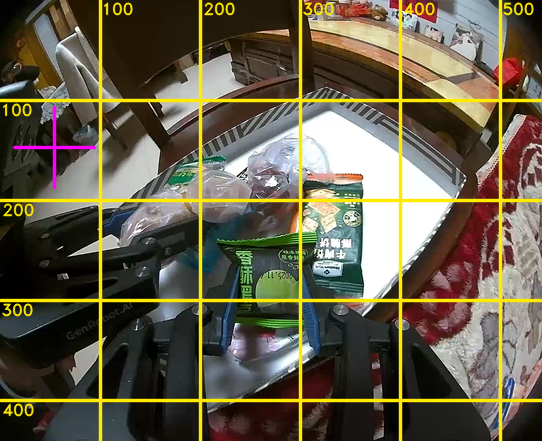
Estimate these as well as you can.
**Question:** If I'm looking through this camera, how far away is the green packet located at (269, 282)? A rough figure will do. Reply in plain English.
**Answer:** Somewhere near 11 cm.

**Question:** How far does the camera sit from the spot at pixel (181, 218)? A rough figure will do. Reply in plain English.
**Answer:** It's about 12 cm away.

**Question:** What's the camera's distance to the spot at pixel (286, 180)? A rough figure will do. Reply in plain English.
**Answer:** That's 16 cm.

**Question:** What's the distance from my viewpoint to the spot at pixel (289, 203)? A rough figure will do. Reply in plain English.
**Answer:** Approximately 16 cm.

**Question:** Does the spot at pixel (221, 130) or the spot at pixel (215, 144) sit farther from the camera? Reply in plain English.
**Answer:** Looks like the spot at pixel (221, 130).

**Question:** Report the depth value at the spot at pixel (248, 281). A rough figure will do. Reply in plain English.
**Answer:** Close to 11 cm.

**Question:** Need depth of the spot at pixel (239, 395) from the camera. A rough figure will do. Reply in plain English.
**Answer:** Somewhere near 11 cm.

